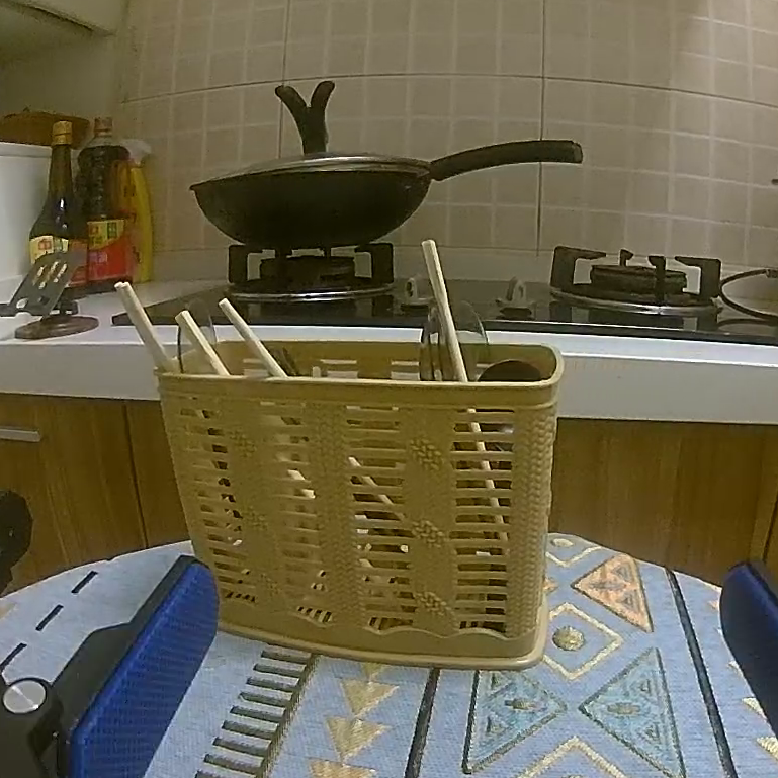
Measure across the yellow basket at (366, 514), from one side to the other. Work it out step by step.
True size ~ 16.1 cm
Edges: (350, 657), (360, 342)
Size in pixels = sqrt((360 - 350)**2 + (657 - 342)**2) = 315 px
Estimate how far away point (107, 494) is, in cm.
52.7
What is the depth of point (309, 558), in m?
0.278
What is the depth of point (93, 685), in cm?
7.0
